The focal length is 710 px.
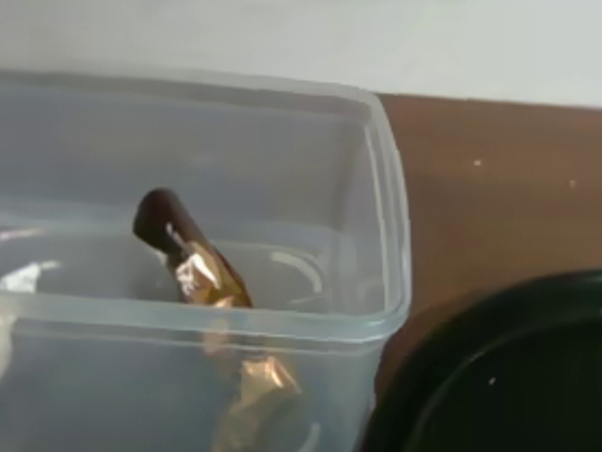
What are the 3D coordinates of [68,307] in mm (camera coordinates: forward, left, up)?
(222, 71, -25)

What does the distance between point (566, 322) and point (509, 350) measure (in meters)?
0.044

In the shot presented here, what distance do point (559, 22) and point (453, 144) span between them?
0.158m

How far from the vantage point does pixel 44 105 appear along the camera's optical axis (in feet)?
1.225

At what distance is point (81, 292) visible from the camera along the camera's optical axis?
373 mm

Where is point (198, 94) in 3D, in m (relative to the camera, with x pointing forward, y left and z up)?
(0.368, 0.053, 0.069)

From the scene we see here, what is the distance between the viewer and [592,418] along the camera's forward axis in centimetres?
32.6

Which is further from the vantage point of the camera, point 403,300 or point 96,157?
point 96,157

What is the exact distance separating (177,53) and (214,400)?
16.81 inches

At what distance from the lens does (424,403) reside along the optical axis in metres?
0.323

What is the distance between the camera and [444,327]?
1.139ft

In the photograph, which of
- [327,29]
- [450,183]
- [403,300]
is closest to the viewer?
[403,300]

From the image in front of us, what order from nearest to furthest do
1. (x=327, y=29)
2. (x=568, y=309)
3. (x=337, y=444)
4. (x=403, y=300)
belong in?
(x=403, y=300) → (x=337, y=444) → (x=568, y=309) → (x=327, y=29)

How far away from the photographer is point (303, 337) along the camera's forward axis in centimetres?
21.6

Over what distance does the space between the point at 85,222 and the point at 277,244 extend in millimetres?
110

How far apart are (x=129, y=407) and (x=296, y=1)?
425 millimetres

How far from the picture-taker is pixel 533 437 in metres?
0.315

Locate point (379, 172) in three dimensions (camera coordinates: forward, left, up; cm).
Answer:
(30.9, -3.5, 2.4)

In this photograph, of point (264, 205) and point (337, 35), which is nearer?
point (264, 205)

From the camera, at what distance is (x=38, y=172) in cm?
39.6

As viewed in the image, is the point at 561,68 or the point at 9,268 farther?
the point at 561,68

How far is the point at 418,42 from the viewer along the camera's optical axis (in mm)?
606

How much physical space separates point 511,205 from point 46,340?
350 millimetres
